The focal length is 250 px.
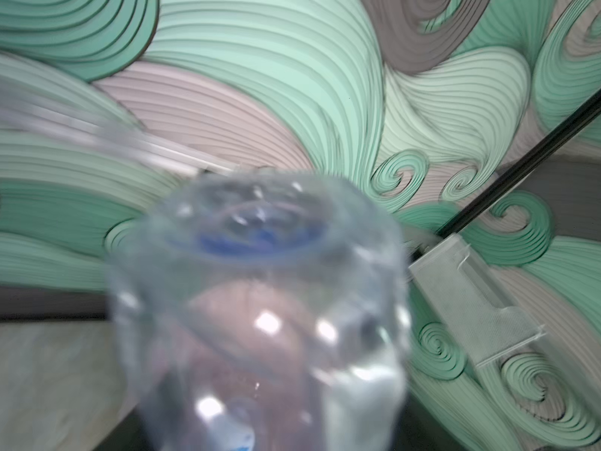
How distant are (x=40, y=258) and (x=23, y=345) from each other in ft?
0.470

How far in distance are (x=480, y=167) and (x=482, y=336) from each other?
1.237ft

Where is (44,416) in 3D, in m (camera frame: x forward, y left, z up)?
(0.343, 0.391, -0.272)

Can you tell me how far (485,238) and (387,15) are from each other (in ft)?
1.984

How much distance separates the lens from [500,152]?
25.35 inches

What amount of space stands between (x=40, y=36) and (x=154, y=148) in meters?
0.131

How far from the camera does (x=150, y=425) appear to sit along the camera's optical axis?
0.073 m

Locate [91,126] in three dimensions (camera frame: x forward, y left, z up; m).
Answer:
(0.278, 0.246, 0.108)

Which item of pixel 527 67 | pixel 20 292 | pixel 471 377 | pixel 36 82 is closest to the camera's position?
pixel 36 82

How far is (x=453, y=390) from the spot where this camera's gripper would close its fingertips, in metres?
0.835

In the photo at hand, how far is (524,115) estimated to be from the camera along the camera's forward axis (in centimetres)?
58.9

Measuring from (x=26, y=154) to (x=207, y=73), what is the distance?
24.0 centimetres

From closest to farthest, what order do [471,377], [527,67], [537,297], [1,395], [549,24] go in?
[1,395]
[549,24]
[527,67]
[537,297]
[471,377]

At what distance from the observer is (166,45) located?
0.889 feet

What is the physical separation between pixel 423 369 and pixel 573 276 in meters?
0.412

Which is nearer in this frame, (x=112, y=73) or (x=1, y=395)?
(x=112, y=73)

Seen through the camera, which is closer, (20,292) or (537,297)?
(20,292)

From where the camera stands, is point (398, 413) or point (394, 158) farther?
point (394, 158)

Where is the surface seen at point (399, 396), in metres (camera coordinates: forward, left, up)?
(0.088, -0.033, -0.055)

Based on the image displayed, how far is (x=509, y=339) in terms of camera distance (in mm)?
598

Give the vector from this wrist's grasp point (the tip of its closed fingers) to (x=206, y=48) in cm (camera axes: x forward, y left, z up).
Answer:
(19.7, 10.1, 24.5)

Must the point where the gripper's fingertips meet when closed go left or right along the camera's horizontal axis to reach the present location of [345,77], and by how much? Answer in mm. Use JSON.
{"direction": "right", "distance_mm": 73}

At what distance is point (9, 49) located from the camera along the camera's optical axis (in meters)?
0.221

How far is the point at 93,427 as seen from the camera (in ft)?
1.204

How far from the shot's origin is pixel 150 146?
0.309 m

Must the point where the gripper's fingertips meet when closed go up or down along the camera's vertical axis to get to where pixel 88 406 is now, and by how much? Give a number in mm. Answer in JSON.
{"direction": "down", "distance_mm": 225}

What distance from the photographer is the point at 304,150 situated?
1.425ft
